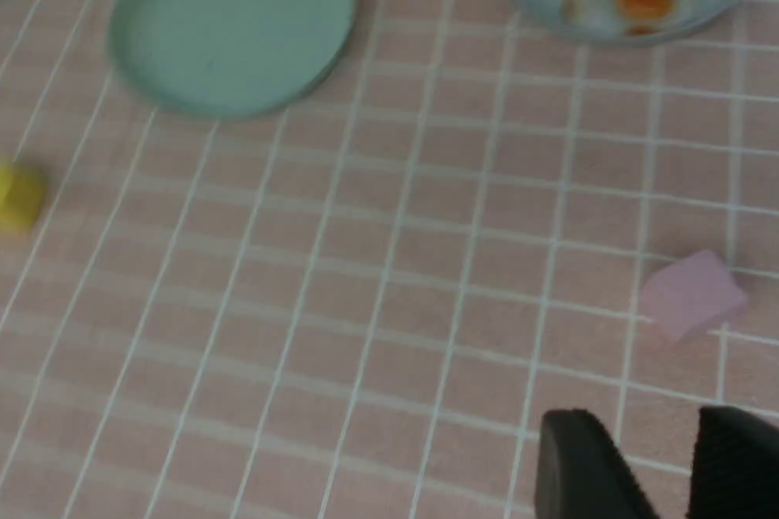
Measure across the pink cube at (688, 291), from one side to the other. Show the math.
Actual size ≈ 3.8 cm
Edge pixels: (674, 263), (707, 329)
Size in pixels = √((707 − 674)² + (329 − 263)²) = 74 px
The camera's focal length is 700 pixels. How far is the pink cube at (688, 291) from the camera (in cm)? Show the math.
Distance from the camera = focal length × actual size / size in pixels = 700 × 3.8 / 74 = 35.9 cm
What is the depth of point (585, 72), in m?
0.466
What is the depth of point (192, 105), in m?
0.505
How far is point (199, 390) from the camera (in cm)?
42.6
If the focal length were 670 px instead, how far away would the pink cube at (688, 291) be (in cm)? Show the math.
Distance from the camera = focal length × actual size / size in pixels = 670 × 3.8 / 74 = 34.4 cm
